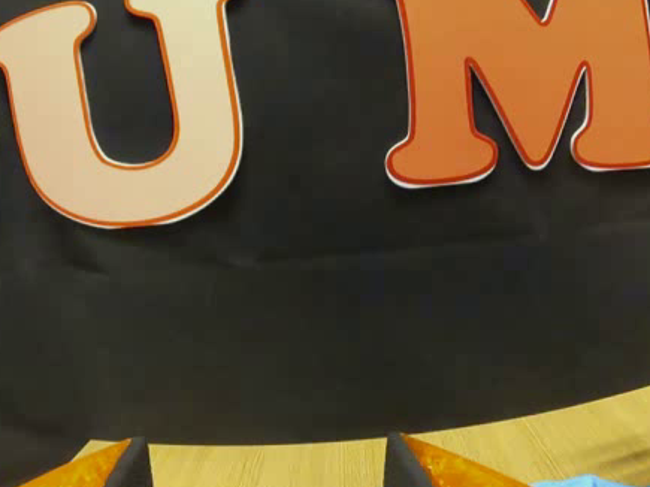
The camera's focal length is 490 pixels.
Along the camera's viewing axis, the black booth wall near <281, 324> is 55.9 centimeters out.
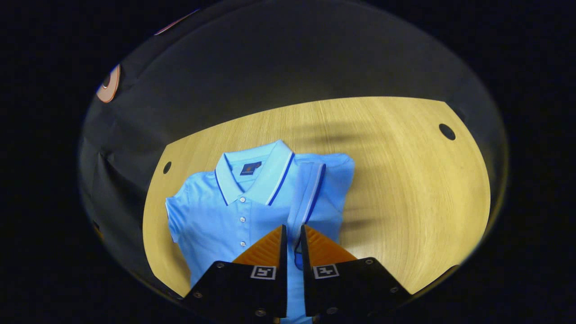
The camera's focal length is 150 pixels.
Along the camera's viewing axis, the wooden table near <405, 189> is 16.1 centimeters out.
